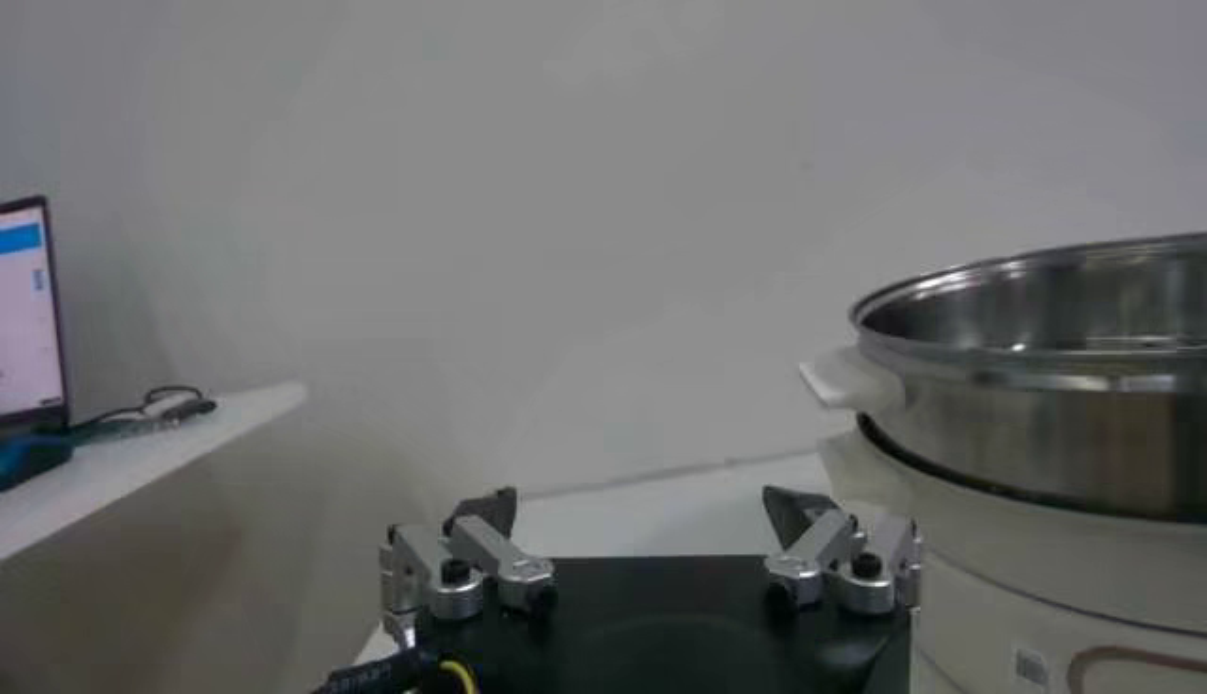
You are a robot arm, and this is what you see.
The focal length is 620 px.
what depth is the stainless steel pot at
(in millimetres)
258
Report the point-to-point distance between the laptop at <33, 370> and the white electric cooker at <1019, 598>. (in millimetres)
893
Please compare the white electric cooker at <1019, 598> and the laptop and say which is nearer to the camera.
white electric cooker
